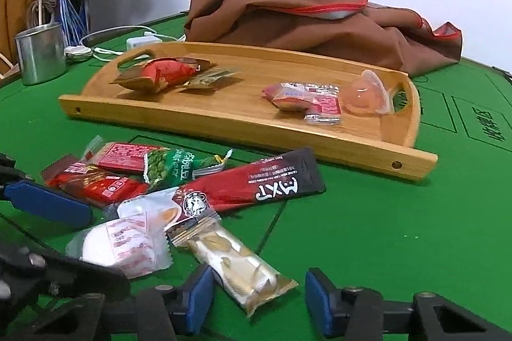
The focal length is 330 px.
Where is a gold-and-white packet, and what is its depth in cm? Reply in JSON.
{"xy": [237, 265], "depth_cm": 16.0}
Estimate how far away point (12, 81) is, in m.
0.47
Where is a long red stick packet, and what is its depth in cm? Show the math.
Pixel: (257, 187)
Edge pixels: (215, 173), (224, 211)
Span in the image = √((224 − 215)² + (211 − 173)²) = 39 px
Physical span ≈ 2.6 cm
Depth = focal length × physical span / span in the image = 330 × 2.6 / 39 = 22.0 cm
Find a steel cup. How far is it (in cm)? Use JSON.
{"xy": [40, 54], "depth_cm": 42.1}
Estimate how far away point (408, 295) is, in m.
0.17
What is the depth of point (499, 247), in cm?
20.2
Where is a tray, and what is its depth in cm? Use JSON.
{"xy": [222, 118], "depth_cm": 27.4}
